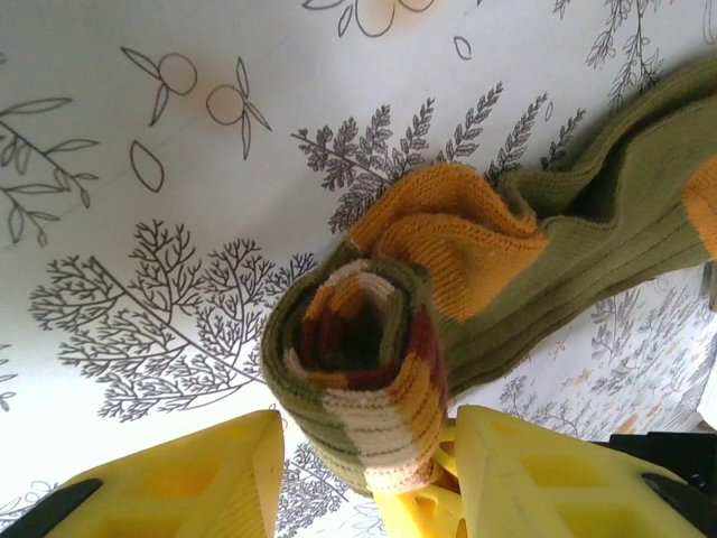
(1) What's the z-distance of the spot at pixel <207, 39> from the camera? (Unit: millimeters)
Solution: 70 mm.
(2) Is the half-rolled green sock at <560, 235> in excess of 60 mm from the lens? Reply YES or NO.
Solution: YES.
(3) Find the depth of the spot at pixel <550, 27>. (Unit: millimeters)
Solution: 105 mm.
